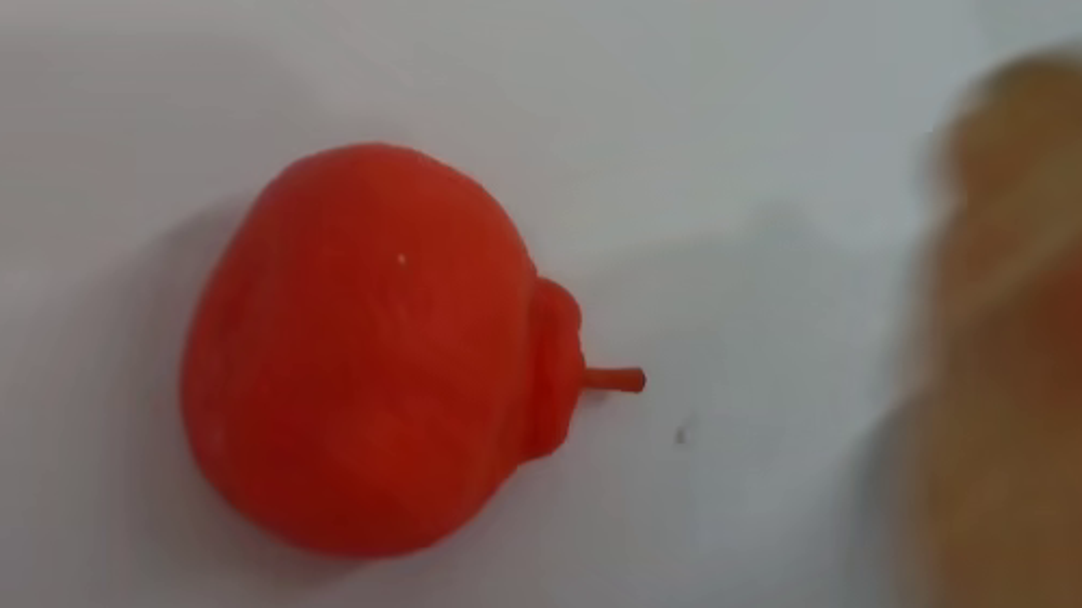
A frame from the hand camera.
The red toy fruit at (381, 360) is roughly 7.9 centimetres across.
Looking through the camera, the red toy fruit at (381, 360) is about 24.2 centimetres away.
